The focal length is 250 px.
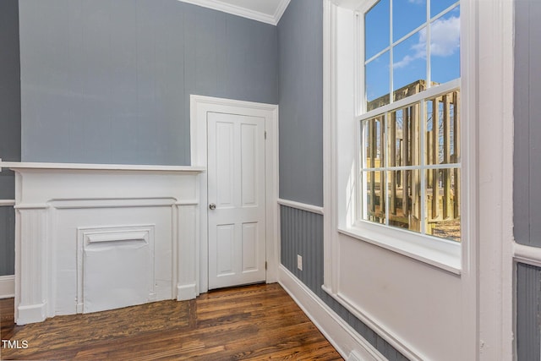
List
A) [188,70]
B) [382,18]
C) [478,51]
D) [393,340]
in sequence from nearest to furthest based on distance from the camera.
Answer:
1. [478,51]
2. [393,340]
3. [382,18]
4. [188,70]

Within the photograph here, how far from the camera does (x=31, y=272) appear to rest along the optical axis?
80.9 inches

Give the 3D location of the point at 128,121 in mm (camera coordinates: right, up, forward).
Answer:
(-1322, 549, 2348)

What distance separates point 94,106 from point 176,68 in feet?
2.66

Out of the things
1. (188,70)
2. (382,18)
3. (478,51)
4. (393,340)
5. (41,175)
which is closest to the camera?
(478,51)

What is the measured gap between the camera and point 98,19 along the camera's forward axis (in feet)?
7.43

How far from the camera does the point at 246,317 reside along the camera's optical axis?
212 centimetres

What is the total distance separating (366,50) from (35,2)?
107 inches

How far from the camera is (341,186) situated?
1.78 metres

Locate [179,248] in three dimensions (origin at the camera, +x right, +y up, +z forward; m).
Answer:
(-0.88, -0.66, 2.46)

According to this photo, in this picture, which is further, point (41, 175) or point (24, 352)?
point (41, 175)

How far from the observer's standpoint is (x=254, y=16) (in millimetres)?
2746

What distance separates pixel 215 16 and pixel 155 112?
3.89 ft

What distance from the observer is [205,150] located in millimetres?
2594

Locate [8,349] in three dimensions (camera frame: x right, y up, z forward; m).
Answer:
(-1.78, -1.15, 1.72)

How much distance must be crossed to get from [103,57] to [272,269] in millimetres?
2667

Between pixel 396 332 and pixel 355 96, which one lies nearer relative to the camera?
pixel 396 332

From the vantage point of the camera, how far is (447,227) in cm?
120

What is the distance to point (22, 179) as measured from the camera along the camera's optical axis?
2031 millimetres

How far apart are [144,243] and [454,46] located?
2.68m

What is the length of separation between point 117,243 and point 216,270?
3.22ft

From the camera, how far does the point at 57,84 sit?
216cm
